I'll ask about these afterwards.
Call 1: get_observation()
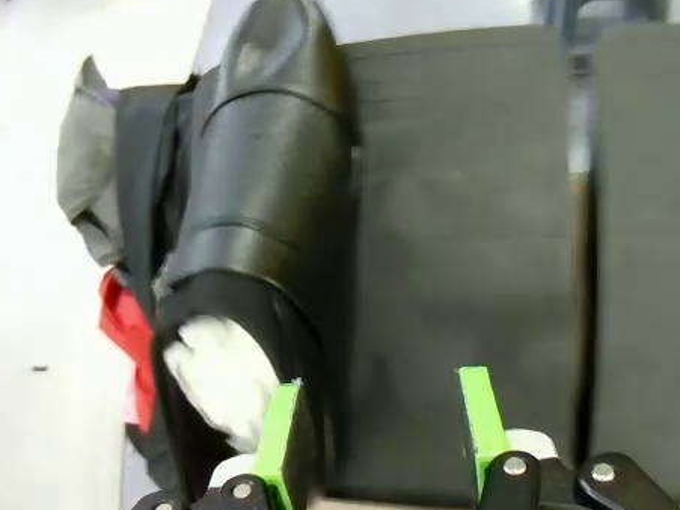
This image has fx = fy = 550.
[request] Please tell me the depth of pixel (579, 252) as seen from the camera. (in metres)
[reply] 0.249 metres
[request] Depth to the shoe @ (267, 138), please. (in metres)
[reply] 0.235 metres
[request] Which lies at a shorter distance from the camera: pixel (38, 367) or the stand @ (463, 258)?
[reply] the stand @ (463, 258)
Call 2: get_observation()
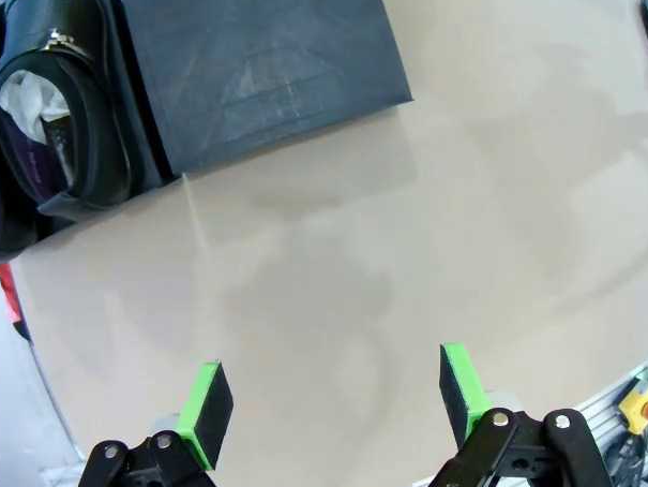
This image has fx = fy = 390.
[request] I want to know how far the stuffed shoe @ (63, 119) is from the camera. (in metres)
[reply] 0.214 metres
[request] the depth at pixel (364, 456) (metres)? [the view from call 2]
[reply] 0.382 metres
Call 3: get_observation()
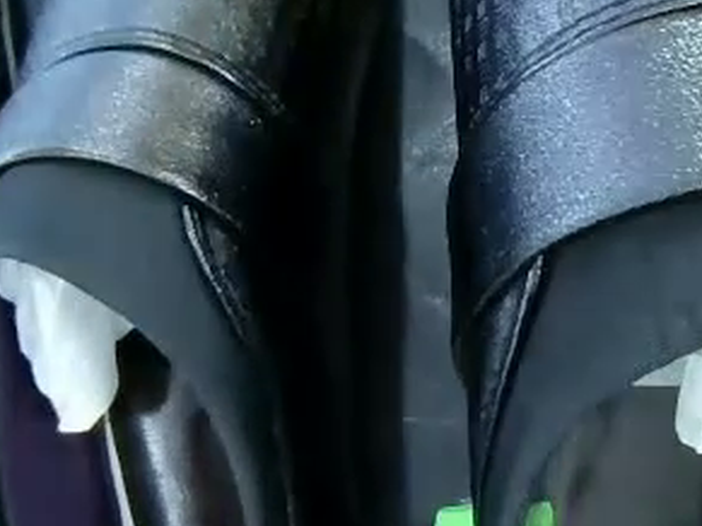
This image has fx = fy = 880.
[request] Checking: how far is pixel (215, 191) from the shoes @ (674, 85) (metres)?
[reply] 0.072 metres
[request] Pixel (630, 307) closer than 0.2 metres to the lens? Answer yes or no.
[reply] yes
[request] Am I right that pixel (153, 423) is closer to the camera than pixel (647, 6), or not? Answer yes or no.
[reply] no
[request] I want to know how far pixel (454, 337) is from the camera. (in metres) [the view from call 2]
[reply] 0.384 metres
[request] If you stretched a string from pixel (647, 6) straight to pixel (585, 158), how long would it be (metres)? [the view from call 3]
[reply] 0.019 metres
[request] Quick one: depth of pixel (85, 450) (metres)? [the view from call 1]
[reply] 1.520 metres
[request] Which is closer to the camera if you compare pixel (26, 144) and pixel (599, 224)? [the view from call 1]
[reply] pixel (599, 224)
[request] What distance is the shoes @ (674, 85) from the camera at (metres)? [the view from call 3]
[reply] 0.085 metres
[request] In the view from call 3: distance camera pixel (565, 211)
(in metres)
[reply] 0.088 metres
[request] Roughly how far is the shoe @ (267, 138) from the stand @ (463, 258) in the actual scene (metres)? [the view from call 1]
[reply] 0.112 metres
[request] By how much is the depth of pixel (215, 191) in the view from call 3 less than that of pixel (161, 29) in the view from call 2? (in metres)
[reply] 0.141 metres
